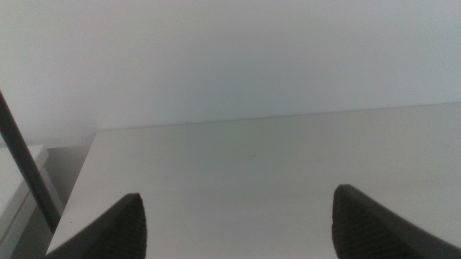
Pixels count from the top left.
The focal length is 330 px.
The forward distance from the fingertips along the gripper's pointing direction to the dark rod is 25.4 cm.
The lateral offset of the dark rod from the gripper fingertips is 25.7 cm to the left.
